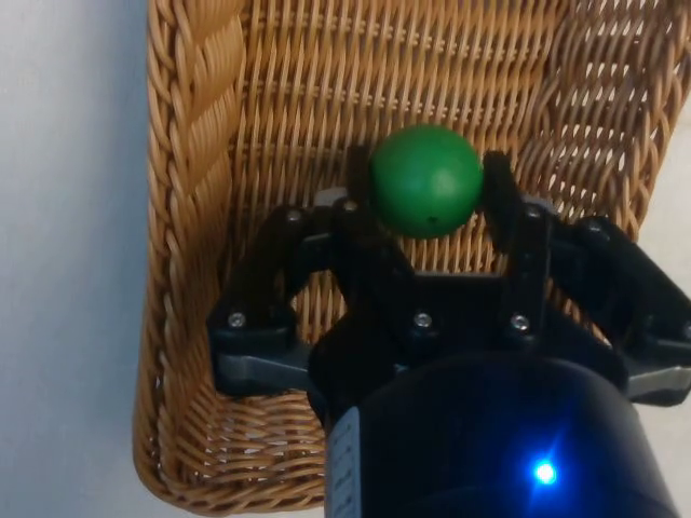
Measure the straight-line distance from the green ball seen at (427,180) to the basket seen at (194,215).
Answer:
3.3 inches
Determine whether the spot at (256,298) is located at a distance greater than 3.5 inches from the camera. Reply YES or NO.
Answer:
YES
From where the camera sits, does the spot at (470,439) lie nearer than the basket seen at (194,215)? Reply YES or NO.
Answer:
YES
